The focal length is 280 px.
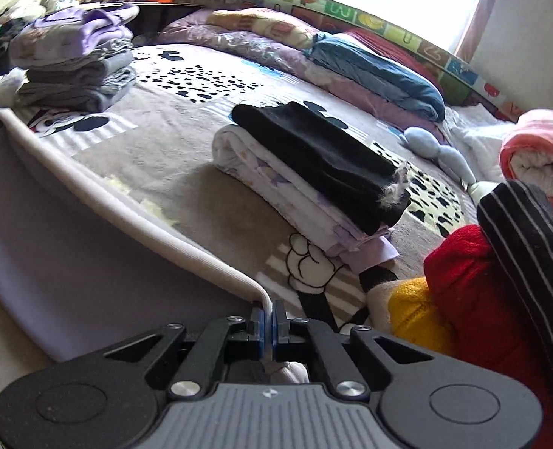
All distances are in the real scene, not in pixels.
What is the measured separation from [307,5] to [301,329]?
1.602 metres

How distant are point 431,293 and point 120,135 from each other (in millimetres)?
438

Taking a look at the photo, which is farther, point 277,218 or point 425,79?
point 425,79

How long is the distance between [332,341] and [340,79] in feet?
3.387

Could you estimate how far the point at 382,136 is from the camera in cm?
72.3

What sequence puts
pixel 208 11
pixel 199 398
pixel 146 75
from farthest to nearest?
pixel 208 11
pixel 146 75
pixel 199 398

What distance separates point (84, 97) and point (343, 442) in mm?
577

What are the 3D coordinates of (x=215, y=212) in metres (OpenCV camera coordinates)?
(-0.068, -0.014, 0.306)

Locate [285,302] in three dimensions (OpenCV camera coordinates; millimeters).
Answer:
(8, 71, 251)

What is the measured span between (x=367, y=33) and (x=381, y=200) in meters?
1.279

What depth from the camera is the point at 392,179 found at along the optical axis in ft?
0.944

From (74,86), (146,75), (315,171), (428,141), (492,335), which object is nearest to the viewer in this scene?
(492,335)

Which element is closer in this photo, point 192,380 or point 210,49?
point 192,380

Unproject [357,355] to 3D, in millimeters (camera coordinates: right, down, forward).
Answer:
(25, 40, 77)

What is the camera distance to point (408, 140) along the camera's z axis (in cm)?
73.1

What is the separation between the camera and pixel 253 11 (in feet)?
3.451

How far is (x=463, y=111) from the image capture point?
3.231ft

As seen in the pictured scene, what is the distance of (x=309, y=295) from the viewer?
26.3cm

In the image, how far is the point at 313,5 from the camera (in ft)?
3.726

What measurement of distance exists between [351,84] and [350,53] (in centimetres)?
13.4

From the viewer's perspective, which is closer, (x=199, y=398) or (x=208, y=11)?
(x=199, y=398)

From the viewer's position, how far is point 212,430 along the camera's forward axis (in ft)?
0.134

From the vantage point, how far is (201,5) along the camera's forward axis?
131.4cm
